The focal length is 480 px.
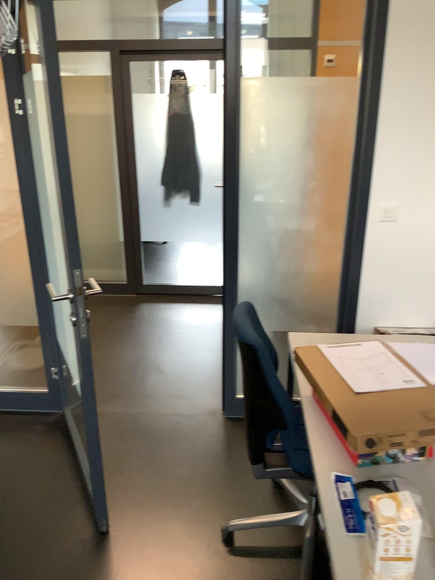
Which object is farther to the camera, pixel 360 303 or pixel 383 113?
pixel 360 303

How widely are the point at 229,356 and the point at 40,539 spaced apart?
47.2 inches

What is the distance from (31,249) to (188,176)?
2.01 m

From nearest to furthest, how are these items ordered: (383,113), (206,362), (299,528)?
(299,528) → (383,113) → (206,362)

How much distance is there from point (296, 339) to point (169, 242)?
108 inches

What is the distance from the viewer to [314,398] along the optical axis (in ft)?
4.76

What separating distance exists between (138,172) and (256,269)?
207 cm

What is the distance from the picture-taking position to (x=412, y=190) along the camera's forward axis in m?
2.15

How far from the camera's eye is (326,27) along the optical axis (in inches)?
147

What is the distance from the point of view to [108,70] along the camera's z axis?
389 centimetres

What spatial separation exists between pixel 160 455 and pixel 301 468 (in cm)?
94

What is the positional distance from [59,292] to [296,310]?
1.28 metres

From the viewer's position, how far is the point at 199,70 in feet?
12.9

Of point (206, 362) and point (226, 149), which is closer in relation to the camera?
point (226, 149)

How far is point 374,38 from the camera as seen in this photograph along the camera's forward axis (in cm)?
197

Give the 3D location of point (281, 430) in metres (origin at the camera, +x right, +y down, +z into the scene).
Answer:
(0.21, 0.49, 1.60)

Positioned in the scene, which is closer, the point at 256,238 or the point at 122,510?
the point at 122,510

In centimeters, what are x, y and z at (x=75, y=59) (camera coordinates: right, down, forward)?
(-116, -184, 393)

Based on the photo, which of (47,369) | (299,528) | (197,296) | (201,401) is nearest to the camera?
(299,528)

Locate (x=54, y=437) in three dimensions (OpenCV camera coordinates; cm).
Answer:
(-85, 80, 251)

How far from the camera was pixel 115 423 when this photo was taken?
2.60 meters

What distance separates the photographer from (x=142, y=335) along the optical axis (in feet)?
12.0

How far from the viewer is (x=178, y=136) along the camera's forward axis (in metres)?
4.07
